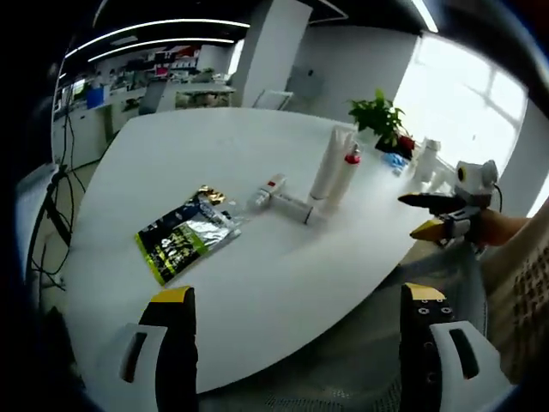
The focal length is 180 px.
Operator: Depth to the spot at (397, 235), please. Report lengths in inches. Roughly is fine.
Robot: 16
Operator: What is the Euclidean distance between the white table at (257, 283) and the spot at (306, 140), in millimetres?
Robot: 676
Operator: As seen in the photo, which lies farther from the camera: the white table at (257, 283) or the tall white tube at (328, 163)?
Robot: tall white tube
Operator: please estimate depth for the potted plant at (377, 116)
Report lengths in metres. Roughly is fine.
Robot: 0.89
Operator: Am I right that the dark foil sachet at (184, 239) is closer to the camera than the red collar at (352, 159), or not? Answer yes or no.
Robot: yes
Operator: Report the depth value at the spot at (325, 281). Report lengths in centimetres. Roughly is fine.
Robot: 27
